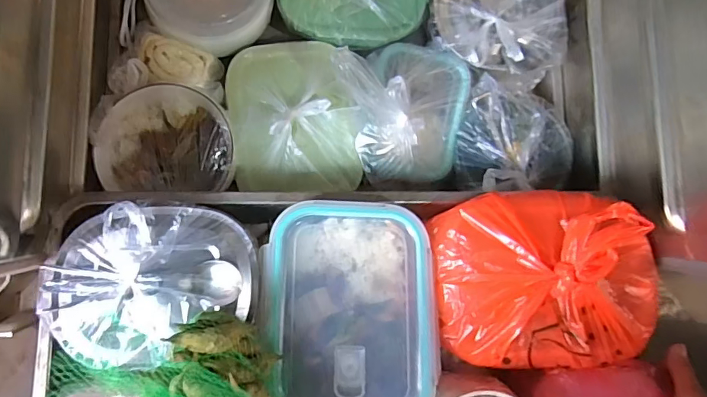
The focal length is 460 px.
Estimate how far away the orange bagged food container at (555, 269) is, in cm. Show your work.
Opposite edges: (435, 279), (658, 279)
Actual size: about 20.0 cm
Apparent size = 658 - 435 = 223 px
Distance = focal length * actual size / apparent size = 460 * 20.0 / 223 = 41.3 cm
